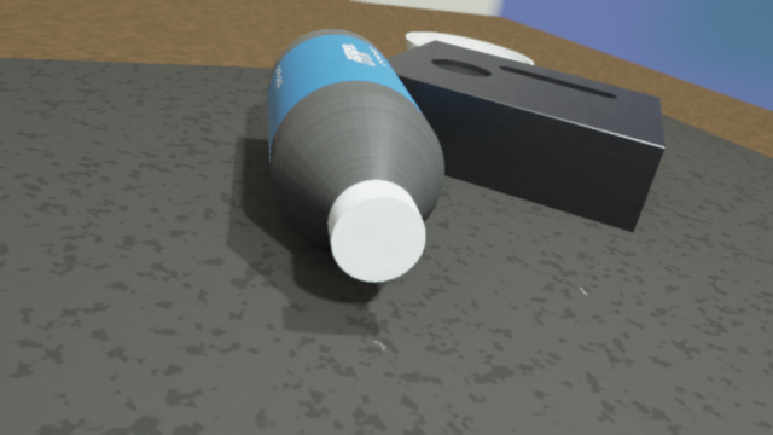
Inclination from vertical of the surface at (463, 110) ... 0°
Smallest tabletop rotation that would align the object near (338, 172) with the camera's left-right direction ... 81°
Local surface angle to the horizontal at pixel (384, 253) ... 90°
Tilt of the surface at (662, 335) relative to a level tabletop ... 0°
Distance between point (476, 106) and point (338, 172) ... 156 millimeters
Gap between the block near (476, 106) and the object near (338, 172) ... 6 millimeters
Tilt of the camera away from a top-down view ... 66°
